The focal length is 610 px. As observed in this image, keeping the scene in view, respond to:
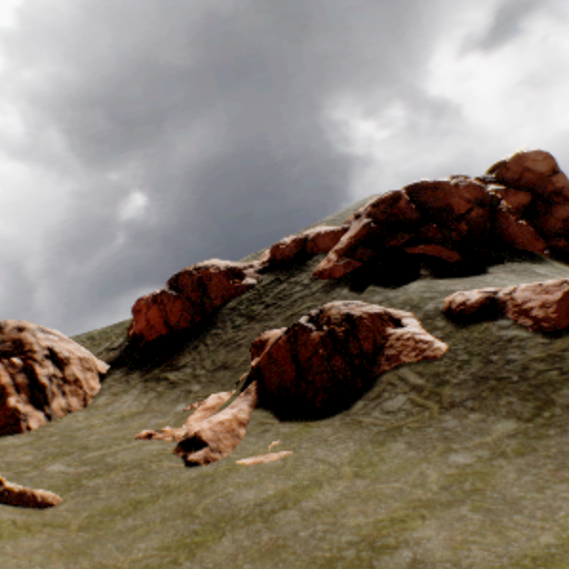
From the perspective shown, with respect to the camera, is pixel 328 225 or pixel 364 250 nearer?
pixel 364 250

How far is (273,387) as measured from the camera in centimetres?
2279

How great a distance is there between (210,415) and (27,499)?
8.04m

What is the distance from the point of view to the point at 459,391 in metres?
18.7

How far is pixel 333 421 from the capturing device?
63.6 ft

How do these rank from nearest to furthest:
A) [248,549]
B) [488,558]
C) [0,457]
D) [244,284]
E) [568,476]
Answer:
[488,558]
[248,549]
[568,476]
[0,457]
[244,284]

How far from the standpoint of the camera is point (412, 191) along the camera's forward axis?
32840mm

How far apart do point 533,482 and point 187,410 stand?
14.0 m

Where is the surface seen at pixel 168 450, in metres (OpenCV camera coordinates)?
(-3.95, 5.61, 20.17)

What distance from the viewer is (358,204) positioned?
38.0 meters

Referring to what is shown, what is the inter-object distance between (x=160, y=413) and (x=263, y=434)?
6609 mm

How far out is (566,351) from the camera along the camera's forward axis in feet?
60.7

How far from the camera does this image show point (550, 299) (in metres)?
20.5

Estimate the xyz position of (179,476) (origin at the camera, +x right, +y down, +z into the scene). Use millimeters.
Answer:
(-3070, 5592, 17361)

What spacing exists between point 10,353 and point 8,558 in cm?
1701

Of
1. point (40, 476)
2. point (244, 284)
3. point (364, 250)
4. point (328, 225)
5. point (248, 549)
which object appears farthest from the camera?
point (328, 225)

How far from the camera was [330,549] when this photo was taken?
12113mm

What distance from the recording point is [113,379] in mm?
30729

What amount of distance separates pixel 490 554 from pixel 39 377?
2187 cm

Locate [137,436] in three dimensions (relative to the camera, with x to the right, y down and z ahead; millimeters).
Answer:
(-5475, 5678, 22138)

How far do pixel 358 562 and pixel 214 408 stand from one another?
40.6ft

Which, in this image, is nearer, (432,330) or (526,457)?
(526,457)

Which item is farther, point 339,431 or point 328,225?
point 328,225
